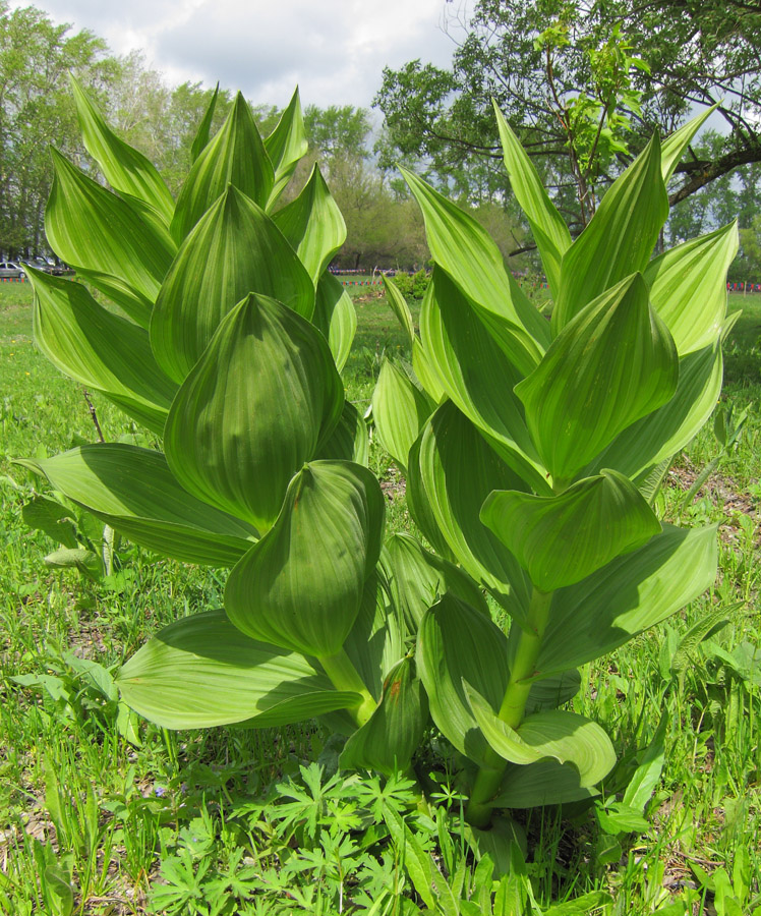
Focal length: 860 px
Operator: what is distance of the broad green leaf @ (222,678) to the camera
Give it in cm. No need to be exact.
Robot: 73 centimetres.
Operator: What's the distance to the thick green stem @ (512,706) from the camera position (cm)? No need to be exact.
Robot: 70 centimetres.
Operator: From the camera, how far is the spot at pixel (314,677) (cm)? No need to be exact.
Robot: 75 centimetres.
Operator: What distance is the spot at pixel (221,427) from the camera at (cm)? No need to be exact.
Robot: 60 centimetres.
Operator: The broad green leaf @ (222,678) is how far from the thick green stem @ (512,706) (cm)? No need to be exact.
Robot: 24 centimetres.
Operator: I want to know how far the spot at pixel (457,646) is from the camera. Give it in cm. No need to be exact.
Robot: 70 centimetres.
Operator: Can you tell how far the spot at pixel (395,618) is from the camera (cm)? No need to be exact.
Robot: 80 centimetres.
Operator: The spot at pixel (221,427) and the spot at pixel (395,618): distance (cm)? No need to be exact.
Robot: 29 centimetres.
